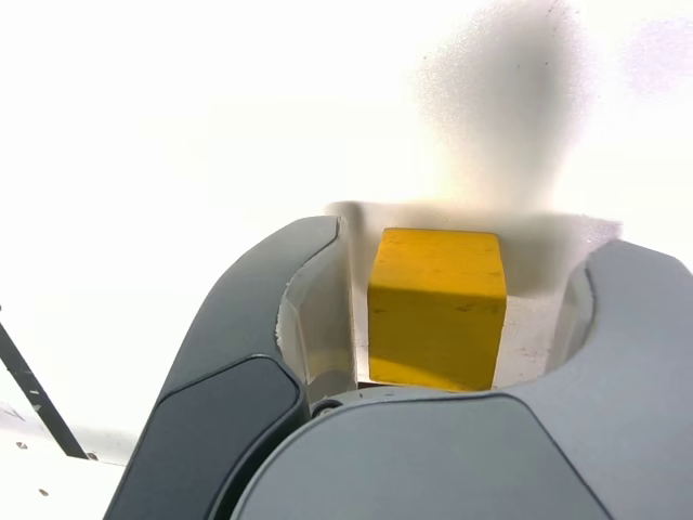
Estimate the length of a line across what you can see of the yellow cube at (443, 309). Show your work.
Actual size ≈ 3.8 cm
Edge pixels: (368, 305), (503, 313)
Apparent size = √((503 − 368)² + (313 − 305)²) = 135 px
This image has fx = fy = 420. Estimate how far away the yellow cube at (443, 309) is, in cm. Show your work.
Depth = focal length × actual size ÷ apparent size = 420 × 3.8 ÷ 135 = 11.8 cm
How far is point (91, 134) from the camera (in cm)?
16.9
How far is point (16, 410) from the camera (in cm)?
29.3
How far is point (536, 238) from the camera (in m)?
0.149
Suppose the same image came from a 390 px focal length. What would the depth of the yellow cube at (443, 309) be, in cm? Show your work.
Depth = focal length × actual size ÷ apparent size = 390 × 3.8 ÷ 135 = 11.0 cm
